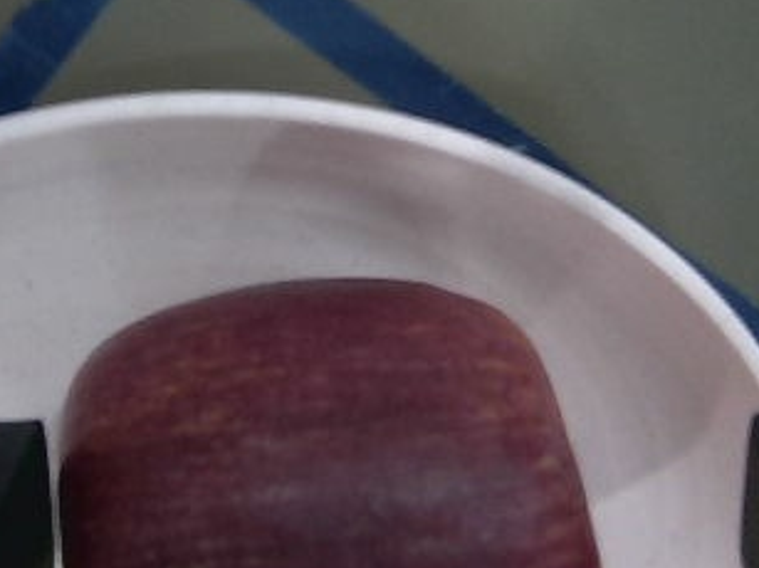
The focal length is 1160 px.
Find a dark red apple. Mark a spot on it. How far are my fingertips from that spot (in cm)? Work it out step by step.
Where the fingertips would meet: pixel (392, 456), depth ≈ 15.9 cm
Dark red apple: pixel (330, 551), depth ≈ 13.2 cm
Forward = object depth - fingertip depth = 13.2 - 15.9 = -2.7 cm
Right of the fingertips ≈ -0.9 cm
Down from the fingertips ≈ 0.4 cm
Distance = sqrt(forward^2 + right^2 + down^2) = sqrt((-2.7)^2 + (-0.9)^2 + 0.4^2) = 2.9 cm
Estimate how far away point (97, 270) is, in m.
0.19
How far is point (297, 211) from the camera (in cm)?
18.3
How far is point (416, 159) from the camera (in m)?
0.17
